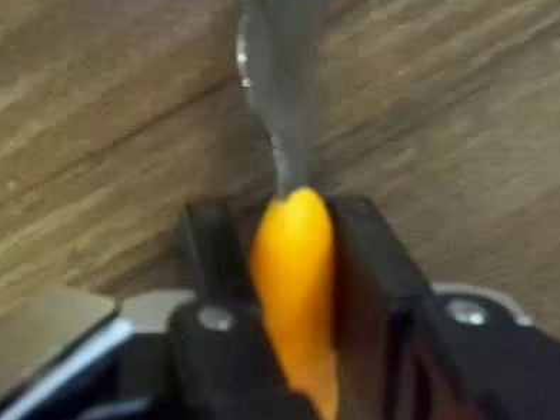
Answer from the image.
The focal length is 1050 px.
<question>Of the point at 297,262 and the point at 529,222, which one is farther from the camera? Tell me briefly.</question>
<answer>Probably the point at 529,222.</answer>
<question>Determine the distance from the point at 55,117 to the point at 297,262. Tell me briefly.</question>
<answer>Around 50 millimetres.</answer>
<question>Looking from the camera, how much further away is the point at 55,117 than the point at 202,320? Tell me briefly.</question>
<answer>The point at 55,117 is farther by 45 millimetres.</answer>
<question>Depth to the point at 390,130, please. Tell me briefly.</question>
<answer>183 millimetres from the camera.</answer>
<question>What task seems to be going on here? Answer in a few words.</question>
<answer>Gripping a utensil</answer>
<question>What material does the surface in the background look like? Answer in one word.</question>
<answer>Wood</answer>
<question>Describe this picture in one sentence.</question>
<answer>A black gripper holds a utensil with an orange handle and a blurry metal end above a brown wood-grain surface.</answer>
